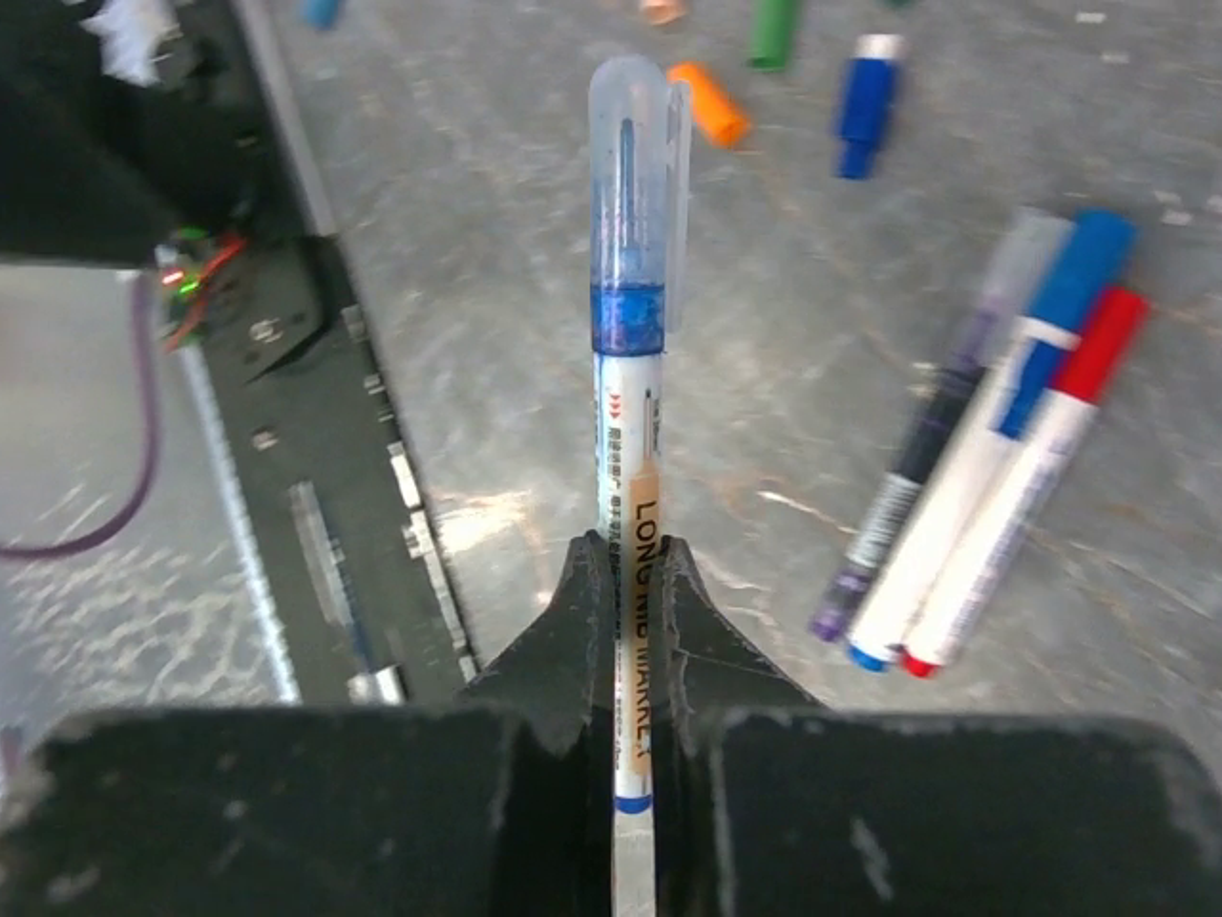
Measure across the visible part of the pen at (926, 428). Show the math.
Physical size ≈ 14.1 cm
Edge pixels: (813, 631), (1048, 214)
Size in pixels = sqrt((1048 - 813)^2 + (631 - 214)^2) = 479 px
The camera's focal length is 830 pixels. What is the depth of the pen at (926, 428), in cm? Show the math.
Distance from the camera = focal length * physical size / size in pixels = 830 * 14.1 / 479 = 24.4 cm
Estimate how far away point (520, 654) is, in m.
0.091
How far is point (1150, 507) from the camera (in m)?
0.222
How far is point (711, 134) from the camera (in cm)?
27.8
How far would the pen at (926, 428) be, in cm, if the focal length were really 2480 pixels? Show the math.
Distance from the camera = focal length * physical size / size in pixels = 2480 * 14.1 / 479 = 73.0 cm
